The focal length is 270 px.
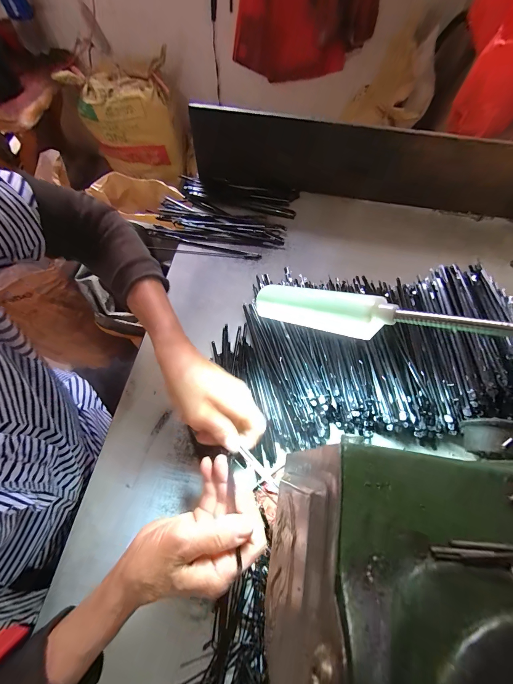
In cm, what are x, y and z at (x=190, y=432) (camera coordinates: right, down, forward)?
(-8.0, 11.0, 32.8)

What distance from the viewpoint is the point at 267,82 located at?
3.622 feet

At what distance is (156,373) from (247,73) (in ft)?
4.339

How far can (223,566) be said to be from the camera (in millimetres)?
210

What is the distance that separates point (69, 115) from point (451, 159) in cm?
167.3

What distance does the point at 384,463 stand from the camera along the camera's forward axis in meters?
0.072

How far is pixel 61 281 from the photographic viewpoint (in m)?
0.616

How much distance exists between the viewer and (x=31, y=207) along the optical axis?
241 millimetres

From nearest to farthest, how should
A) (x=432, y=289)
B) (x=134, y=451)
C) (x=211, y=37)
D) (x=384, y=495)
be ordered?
(x=384, y=495), (x=134, y=451), (x=432, y=289), (x=211, y=37)

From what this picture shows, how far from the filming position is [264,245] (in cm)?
44.1

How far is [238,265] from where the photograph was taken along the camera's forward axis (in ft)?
1.406

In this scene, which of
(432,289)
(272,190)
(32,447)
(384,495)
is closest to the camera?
(384,495)

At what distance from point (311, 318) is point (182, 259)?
1.109 ft

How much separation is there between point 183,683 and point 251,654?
63 millimetres

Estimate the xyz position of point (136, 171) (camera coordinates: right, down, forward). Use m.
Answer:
(-0.571, -0.815, 1.292)

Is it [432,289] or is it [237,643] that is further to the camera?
[432,289]

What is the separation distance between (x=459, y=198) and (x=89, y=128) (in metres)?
1.367

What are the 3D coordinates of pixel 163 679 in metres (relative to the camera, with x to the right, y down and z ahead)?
(-0.083, 0.301, 0.241)

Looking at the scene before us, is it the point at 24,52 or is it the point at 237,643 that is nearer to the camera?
the point at 237,643

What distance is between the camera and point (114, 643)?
252mm

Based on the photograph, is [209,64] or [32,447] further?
[209,64]

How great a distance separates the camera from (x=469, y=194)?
0.485 m

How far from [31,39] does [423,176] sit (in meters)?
1.639
